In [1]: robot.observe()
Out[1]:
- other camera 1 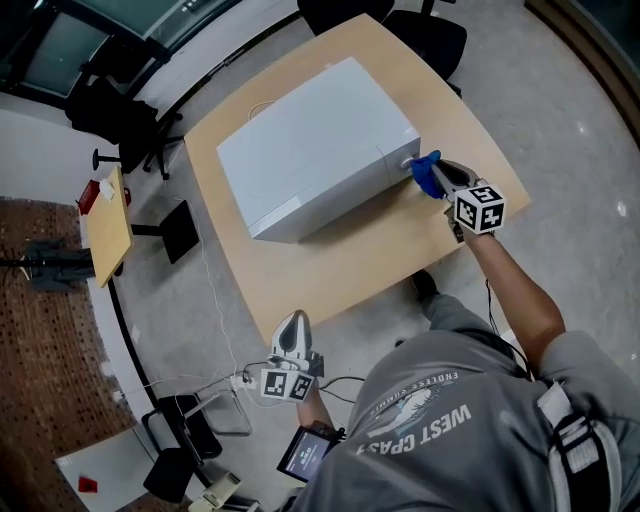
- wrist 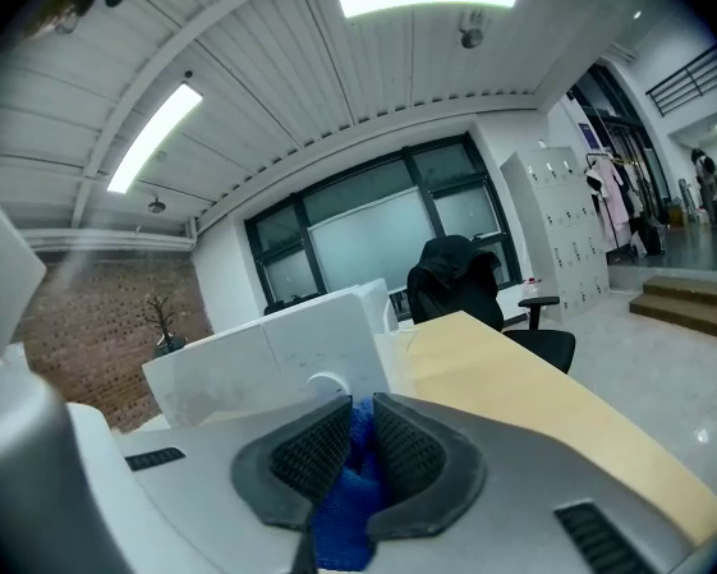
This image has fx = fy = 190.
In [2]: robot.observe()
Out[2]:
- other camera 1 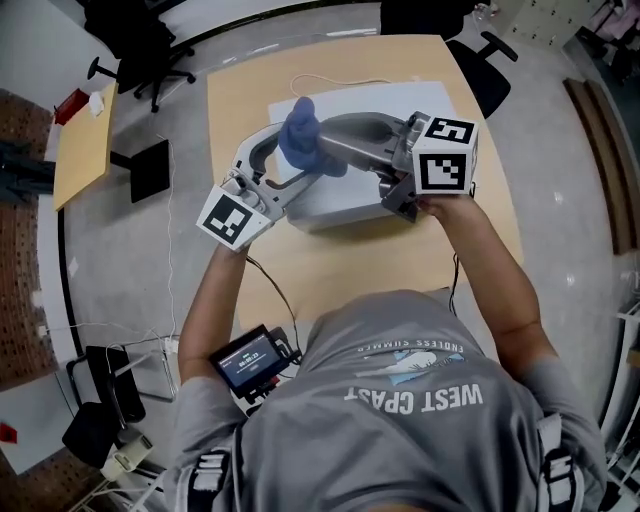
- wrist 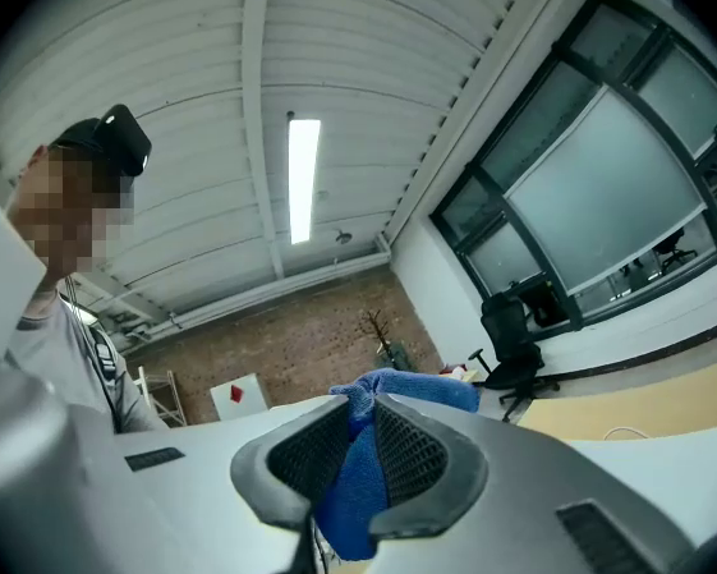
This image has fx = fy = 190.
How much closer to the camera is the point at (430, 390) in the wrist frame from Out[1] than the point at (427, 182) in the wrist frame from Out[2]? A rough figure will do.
187 centimeters
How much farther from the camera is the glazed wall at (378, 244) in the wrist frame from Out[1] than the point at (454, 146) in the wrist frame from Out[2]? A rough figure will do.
85 centimeters
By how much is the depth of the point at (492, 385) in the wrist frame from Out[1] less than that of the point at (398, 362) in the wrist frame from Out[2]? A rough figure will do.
236 centimeters
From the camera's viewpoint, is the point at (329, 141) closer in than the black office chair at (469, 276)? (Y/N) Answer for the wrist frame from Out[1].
N
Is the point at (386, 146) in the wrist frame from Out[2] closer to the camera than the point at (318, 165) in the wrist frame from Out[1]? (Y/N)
Y
